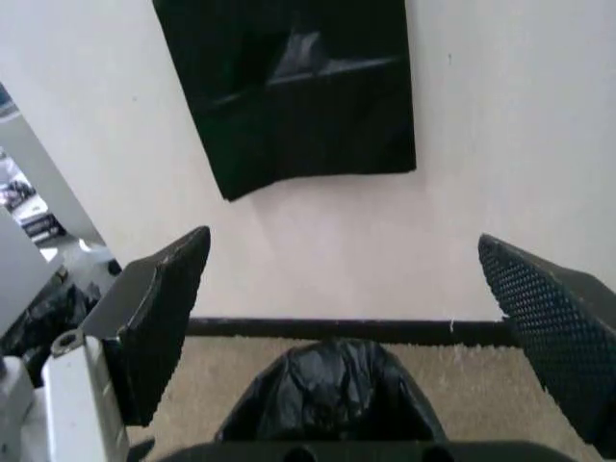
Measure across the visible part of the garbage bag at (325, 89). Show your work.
True size: about 30.2 cm
Endpoints: (187, 100), (409, 83)
Size in the image = sqrt((409 - 187)^2 + (100 - 83)^2) = 223 px
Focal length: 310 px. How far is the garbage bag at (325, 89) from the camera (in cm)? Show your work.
Depth = focal length * true size / size in the image = 310 * 30.2 / 223 = 42.0 cm
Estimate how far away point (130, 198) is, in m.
0.67
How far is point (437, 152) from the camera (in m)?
0.46
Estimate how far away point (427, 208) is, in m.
0.51
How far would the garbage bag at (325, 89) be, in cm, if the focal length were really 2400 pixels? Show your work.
Depth = focal length * true size / size in the image = 2400 * 30.2 / 223 = 325.0 cm
